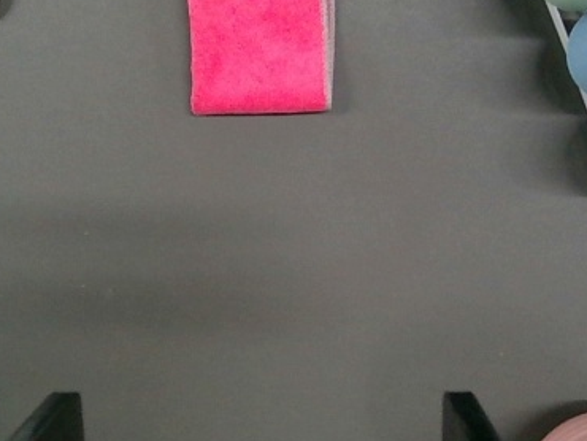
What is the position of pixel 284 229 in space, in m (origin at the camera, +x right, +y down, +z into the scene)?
(-0.008, 0.008, 0.570)

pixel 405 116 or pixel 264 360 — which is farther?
pixel 264 360

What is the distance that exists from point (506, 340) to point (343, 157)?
23.7 cm

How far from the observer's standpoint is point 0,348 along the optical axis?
0.612 metres

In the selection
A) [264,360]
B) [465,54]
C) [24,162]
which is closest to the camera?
[465,54]

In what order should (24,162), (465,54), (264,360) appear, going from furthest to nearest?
(264,360) → (24,162) → (465,54)

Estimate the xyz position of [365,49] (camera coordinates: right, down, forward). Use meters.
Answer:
(0.062, -0.147, 0.525)

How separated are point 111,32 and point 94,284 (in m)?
0.236

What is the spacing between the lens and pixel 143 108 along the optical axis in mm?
545

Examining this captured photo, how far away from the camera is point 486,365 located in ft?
1.965

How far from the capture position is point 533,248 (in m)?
0.567

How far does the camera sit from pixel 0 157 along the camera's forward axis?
0.561 metres

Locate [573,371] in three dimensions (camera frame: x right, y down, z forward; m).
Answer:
(0.271, 0.147, 0.598)

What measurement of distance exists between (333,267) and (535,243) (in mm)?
187

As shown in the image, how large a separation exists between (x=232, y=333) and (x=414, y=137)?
0.254 meters

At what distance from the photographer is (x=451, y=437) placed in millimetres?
143

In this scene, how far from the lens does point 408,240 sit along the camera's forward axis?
56.9cm

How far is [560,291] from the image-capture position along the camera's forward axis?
57.7cm

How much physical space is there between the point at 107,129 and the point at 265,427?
0.331m

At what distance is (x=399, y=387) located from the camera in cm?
60.8

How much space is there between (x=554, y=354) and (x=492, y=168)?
0.195 metres

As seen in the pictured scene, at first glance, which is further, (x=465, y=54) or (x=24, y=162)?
(x=24, y=162)

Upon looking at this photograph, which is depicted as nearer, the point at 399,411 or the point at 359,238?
the point at 359,238
